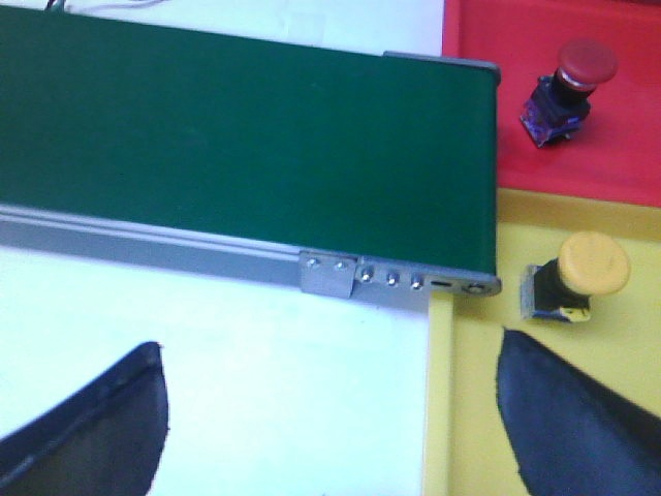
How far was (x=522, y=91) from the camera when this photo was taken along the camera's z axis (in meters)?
0.424

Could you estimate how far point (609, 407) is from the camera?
80mm

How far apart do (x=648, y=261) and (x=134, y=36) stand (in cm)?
38.6

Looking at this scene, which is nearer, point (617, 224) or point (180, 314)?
point (180, 314)

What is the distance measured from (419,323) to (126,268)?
0.663ft

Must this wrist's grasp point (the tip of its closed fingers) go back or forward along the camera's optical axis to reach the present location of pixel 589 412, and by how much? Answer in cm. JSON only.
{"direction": "back", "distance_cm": 3.7}

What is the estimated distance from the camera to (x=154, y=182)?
29.7cm

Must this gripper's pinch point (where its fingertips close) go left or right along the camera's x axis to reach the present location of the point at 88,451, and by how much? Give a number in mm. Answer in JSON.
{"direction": "left", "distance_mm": 41}

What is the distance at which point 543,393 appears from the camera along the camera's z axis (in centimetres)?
9.4

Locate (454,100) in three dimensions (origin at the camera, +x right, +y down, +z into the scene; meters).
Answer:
(0.082, -0.087, 0.330)

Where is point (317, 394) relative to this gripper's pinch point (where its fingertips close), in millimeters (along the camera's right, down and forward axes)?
(-9, 67, 202)

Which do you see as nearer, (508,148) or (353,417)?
(353,417)

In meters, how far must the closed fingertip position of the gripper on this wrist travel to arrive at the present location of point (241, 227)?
0.182

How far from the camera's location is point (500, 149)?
0.397 m

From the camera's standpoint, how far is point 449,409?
29.3 centimetres

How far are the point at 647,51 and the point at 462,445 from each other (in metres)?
0.376

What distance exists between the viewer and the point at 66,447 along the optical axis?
75mm

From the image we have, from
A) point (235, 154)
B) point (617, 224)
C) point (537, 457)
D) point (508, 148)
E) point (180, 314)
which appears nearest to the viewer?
point (537, 457)

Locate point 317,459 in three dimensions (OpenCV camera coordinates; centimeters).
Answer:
(-0.6, 13.2, 30.3)

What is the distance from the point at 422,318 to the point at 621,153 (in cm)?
21.2

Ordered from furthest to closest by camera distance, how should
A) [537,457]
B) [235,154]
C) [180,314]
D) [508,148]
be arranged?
[508,148], [180,314], [235,154], [537,457]

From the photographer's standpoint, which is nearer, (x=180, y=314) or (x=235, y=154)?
(x=235, y=154)

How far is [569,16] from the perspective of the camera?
46.1cm

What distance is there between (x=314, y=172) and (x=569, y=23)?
31.1cm

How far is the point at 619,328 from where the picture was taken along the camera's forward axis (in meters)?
0.343

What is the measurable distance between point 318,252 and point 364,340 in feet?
0.270

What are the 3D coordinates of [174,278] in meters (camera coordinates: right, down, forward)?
(-0.104, 0.029, 0.347)
